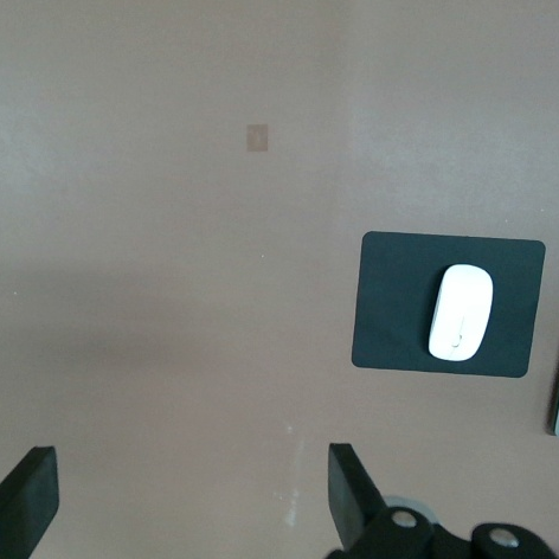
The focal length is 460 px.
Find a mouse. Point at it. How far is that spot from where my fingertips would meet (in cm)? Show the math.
Where the fingertips would meet: at (195, 453), depth ≈ 16.4 cm
Mouse: at (466, 289), depth ≈ 51.9 cm
Forward = object depth - fingertip depth = 51.9 - 16.4 = 35.5 cm
Right of the fingertips ≈ 28.6 cm
Down from the fingertips ≈ -5.1 cm
Distance = sqrt(forward^2 + right^2 + down^2) = sqrt(35.5^2 + 28.6^2 + (-5.1)^2) = 45.9 cm
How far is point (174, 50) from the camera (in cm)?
50.6
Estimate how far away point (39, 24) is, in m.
0.511
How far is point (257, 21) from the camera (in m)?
0.496
